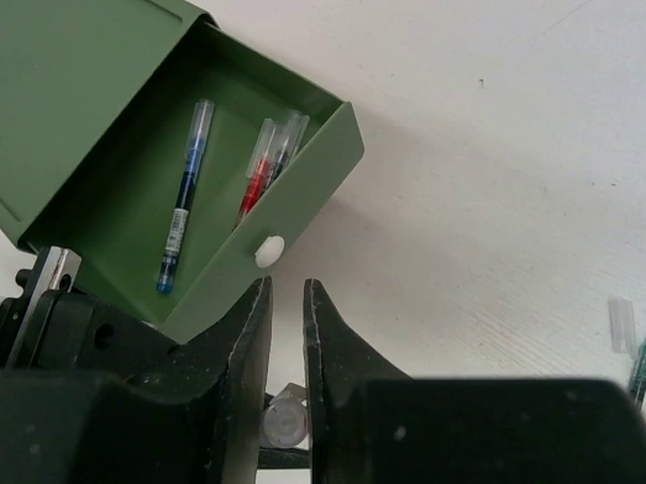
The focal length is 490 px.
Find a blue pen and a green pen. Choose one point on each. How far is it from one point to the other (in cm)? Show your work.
Blue pen: pixel (182, 195), depth ≈ 33.9 cm
Green pen: pixel (640, 367), depth ≈ 35.3 cm
Offset in the image plane ≈ 35.6 cm
Depth offset = 35.3 - 33.9 = 1.4 cm
Distance = √(offset in the image plane² + depth offset²) = √(35.6² + 1.4²) = 35.6 cm
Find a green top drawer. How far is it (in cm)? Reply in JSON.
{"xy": [285, 211], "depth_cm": 28.1}
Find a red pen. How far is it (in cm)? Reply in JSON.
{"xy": [258, 180], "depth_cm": 32.3}
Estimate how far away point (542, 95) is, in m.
0.442
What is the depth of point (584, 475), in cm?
3.0
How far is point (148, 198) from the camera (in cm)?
35.4
